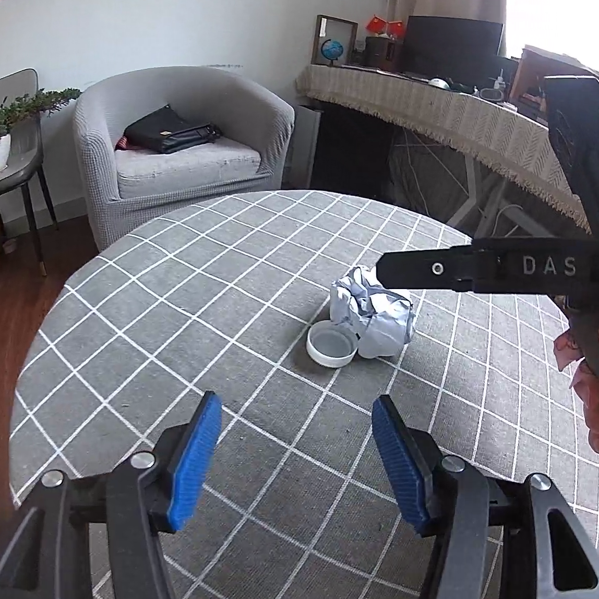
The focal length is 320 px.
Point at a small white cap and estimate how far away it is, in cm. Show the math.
Location: (330, 345)
Edges: (307, 336), (354, 353)
Span in pixels = sqrt((354 - 307)^2 + (353 - 336)^2) = 50 px
Real span: about 3.1 cm
Distance = focal length * real span / span in pixels = 320 * 3.1 / 50 = 19.8 cm
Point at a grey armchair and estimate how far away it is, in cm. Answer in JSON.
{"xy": [130, 187], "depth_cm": 78.8}
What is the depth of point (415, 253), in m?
0.136
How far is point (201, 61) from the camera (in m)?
1.059
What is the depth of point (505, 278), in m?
0.093
